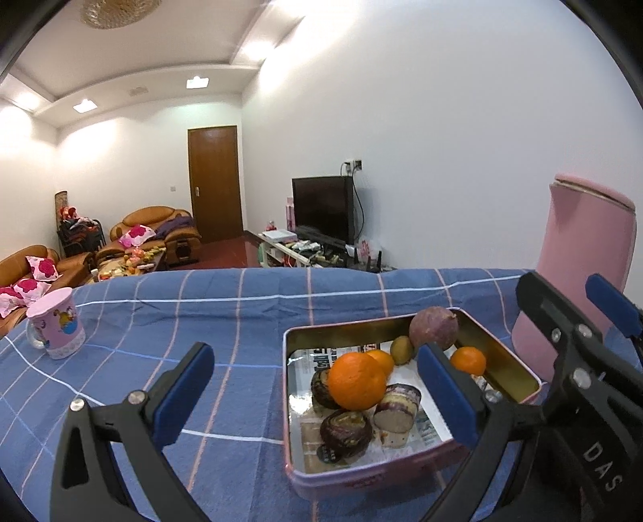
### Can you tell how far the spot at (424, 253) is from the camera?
1.23 m.

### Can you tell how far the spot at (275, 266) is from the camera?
2.26 m.

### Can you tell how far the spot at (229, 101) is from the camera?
3.46 m.

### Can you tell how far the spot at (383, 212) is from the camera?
1.44 m.

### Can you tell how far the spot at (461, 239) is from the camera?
1.01 m.

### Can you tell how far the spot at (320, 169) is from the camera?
1.95 m.

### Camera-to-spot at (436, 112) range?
0.91 m.

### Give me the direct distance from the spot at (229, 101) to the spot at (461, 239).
4.45 m.

